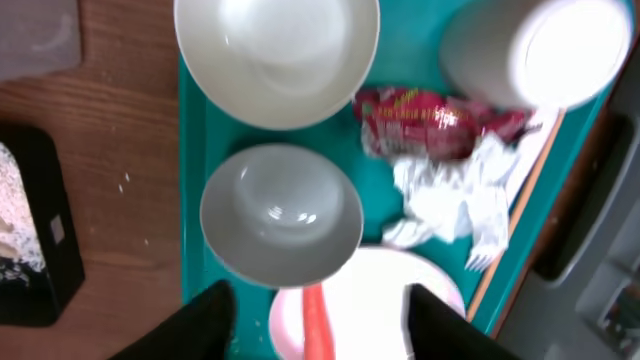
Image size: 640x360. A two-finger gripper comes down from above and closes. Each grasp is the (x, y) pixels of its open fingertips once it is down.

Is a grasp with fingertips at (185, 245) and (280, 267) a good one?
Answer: No

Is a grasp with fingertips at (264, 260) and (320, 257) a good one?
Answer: No

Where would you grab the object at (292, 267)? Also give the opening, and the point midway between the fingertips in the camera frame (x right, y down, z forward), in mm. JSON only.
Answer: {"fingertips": [[204, 180], [304, 209]], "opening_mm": 87, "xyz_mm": [-55, 12, 273]}

